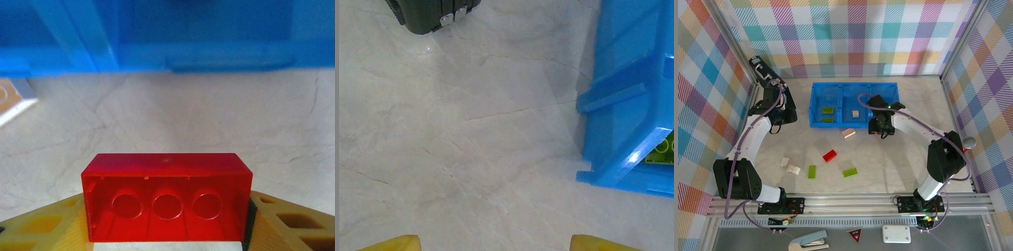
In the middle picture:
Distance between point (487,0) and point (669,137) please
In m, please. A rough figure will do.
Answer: 0.19 metres
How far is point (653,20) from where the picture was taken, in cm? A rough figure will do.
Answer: 18 centimetres
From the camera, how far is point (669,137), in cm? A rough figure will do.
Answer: 26 centimetres
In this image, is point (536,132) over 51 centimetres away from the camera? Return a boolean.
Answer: False
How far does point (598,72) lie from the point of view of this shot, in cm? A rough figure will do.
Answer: 26 centimetres
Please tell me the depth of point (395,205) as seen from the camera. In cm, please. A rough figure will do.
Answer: 23 centimetres
